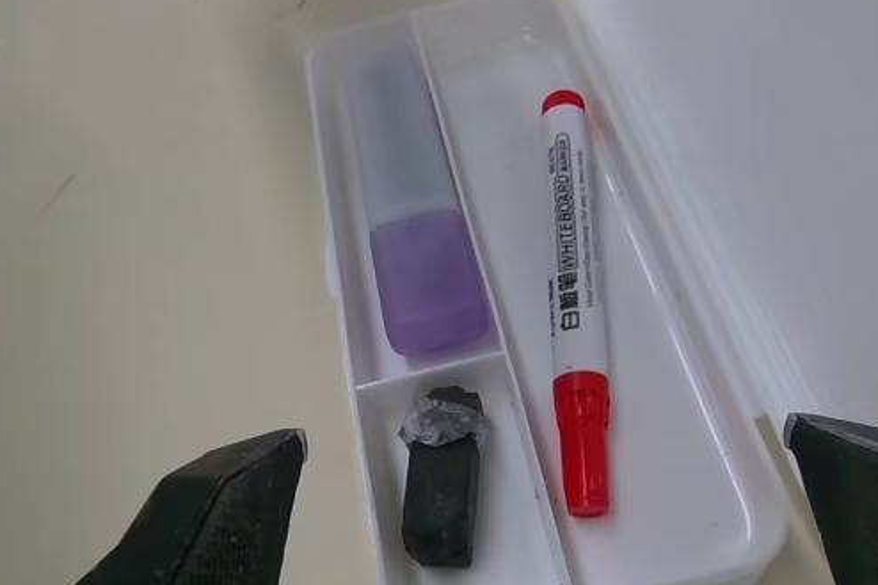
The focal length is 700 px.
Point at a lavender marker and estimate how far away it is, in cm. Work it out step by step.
Location: (415, 224)
Endpoints: (365, 212), (454, 192)
Apparent size = sqrt((454 - 365)^2 + (212 - 192)^2) = 91 px
Real size ≈ 2.6 cm
Distance = focal length * real size / apparent size = 700 * 2.6 / 91 = 20.0 cm
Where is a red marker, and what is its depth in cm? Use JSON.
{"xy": [571, 290], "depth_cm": 17.5}
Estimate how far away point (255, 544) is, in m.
0.082
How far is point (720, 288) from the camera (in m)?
0.170
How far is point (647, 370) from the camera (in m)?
0.175
